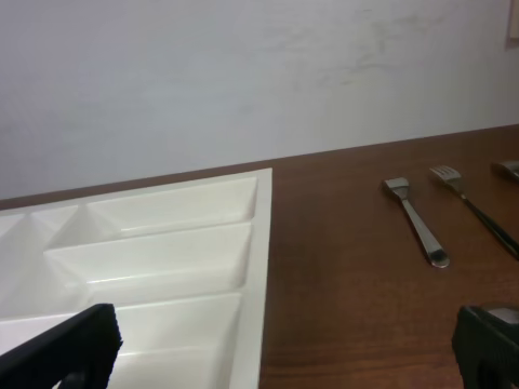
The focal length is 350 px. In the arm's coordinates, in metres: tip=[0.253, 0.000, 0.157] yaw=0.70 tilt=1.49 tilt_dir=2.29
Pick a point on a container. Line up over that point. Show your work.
Container: at (262, 259)
Where the gripper would land: below the picture
Error right in the picture ≈ -0.033 m
Error up in the picture ≈ 0.147 m
Picture right, in the arm's axes = (cos(yaw), sin(yaw)) = (cos(0.70), sin(0.70)) = (0.765, 0.644)
Picture up, in the arm's axes = (-sin(yaw), cos(yaw)) = (-0.644, 0.765)
Move = error right × picture right + error up × picture up = -0.033 × (0.765, 0.644) + 0.147 × (-0.644, 0.765) = (-0.120, 0.091) m
New position = tip + move = (0.253, 0.000) + (-0.120, 0.091) = (0.133, 0.091) m
Length of the move = √((-0.120)² + 0.091²) = 0.151 m
Already lined up (within 0.02 m)? 0.151 ≥ 0.02, so no
